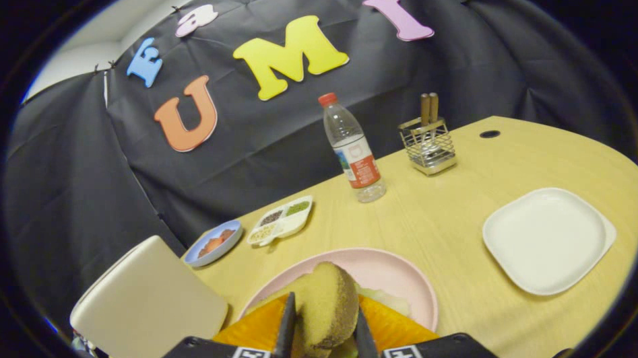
(1) Depth reading at the point at x=492, y=191, in inches?
Solution: 9.3 inches.
(2) distance from camera to the point at x=195, y=56, in inches?
Solution: 26.5 inches.
(3) What's the range from the camera to the round pink plate at pixel x=408, y=282, in inches?
Solution: 6.4 inches.
(4) Quick one: depth of the point at x=260, y=50, in inches?
Solution: 26.2 inches.
(5) distance the round pink plate at pixel x=408, y=282 and the point at x=454, y=272
(Unit: inches)
Solution: 2.1 inches.
(6) Checking: how far is the point at x=347, y=193 from my camera right now, in inches?
Solution: 19.0 inches.
(7) Does the camera see the point at x=413, y=164 from a shorter distance than the point at x=454, y=272? Answer yes or no.
Solution: No.
